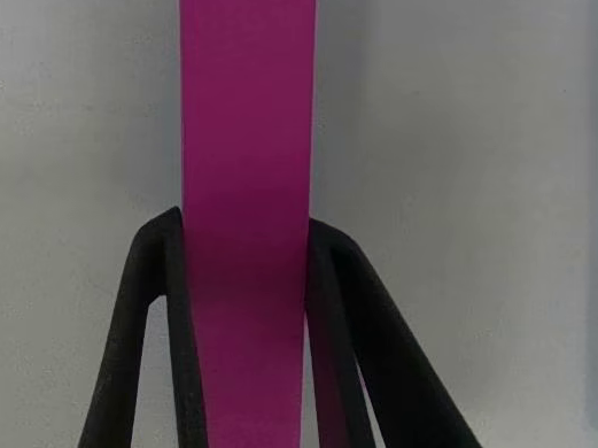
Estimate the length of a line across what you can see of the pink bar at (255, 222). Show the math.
Real span ≈ 1.8 cm
Edges: (184, 222), (308, 222)
Span in the image = 308 - 184 = 124 px
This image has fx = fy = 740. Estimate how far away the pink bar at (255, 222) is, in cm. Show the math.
Distance from the camera = focal length * real span / span in the image = 740 * 1.8 / 124 = 10.7 cm
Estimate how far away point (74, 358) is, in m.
0.137
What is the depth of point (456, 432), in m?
0.085
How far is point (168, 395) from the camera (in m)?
0.140
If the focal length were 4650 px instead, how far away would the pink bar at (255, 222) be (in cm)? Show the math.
Distance from the camera = focal length * real span / span in the image = 4650 * 1.8 / 124 = 67.5 cm
